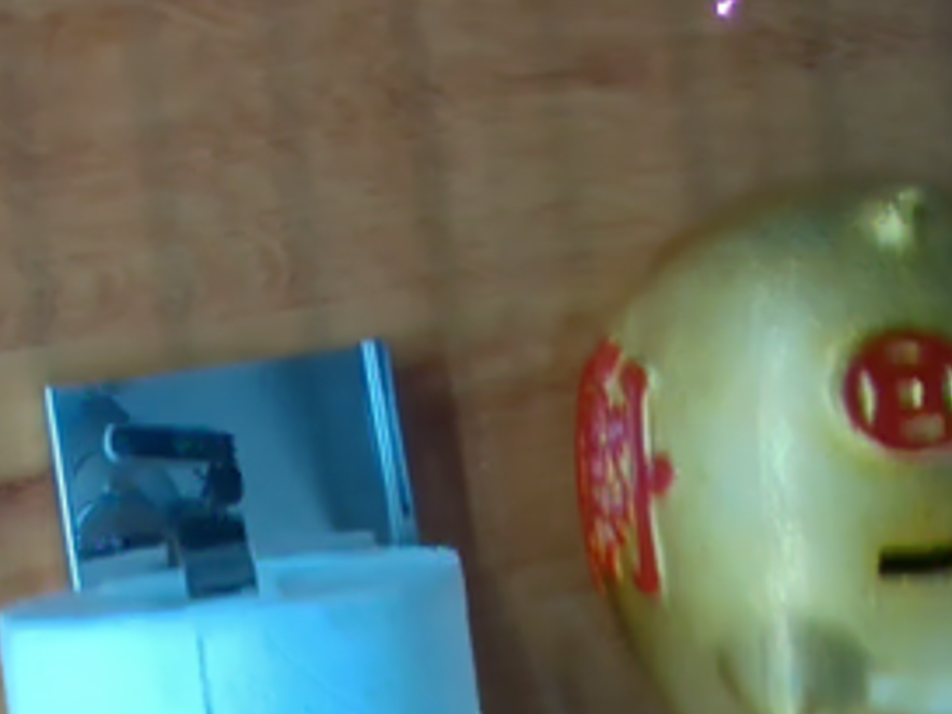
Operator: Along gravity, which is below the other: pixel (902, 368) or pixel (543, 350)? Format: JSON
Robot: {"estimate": "pixel (543, 350)"}
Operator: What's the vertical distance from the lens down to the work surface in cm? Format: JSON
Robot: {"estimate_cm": 45.9}
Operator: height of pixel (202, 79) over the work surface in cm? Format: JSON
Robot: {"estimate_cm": 0.0}
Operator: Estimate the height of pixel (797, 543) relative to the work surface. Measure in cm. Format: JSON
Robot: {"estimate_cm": 11.1}
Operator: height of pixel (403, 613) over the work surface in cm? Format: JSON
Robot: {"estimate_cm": 9.5}
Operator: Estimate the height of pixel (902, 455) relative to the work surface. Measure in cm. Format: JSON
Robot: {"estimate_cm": 12.0}
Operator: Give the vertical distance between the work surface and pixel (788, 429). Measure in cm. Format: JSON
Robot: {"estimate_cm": 11.2}
